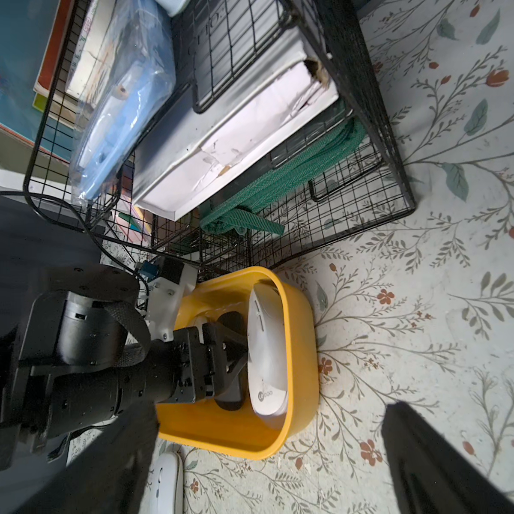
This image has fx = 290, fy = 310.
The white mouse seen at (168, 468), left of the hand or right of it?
left
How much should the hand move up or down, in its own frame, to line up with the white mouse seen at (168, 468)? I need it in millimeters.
down: 342 millimeters
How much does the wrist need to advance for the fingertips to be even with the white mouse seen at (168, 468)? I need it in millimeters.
approximately 169 millimeters
